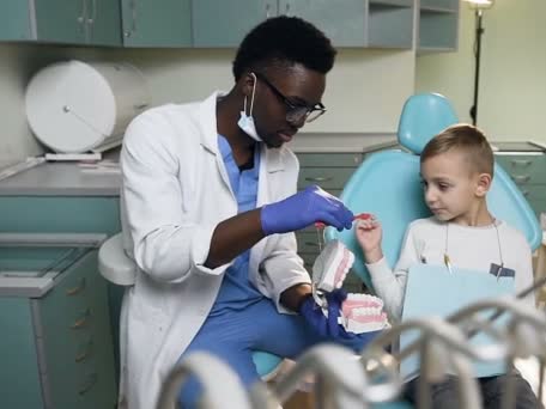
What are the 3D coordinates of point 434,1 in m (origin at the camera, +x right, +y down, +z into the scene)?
(0.95, -1.20, 3.49)

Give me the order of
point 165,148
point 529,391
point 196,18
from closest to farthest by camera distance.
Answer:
point 529,391, point 165,148, point 196,18

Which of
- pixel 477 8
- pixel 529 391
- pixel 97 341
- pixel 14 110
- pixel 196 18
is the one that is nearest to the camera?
pixel 529 391

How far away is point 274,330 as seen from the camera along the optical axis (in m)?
1.36

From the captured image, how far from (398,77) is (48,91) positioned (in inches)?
73.8

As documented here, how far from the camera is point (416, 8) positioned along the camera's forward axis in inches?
128

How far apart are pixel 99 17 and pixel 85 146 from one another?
0.60 metres

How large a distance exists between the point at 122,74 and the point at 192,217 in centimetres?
172

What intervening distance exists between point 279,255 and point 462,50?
3.53m

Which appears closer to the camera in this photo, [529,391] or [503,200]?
[529,391]

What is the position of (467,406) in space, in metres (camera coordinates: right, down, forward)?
(0.13, 0.13, 0.38)

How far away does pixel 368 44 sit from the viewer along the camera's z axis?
3044 mm

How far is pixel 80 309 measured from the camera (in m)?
1.71

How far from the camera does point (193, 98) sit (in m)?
3.45

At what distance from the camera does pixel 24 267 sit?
171 centimetres

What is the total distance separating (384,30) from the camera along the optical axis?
10.4ft

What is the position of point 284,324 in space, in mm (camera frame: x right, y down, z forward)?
(27, 278, 1379)

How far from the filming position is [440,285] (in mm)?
1286

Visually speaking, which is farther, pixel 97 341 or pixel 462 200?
pixel 97 341

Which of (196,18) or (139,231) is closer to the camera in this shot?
(139,231)

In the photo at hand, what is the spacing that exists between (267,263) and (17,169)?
123cm

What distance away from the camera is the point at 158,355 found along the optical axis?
1.27m

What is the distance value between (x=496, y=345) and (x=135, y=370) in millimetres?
1054
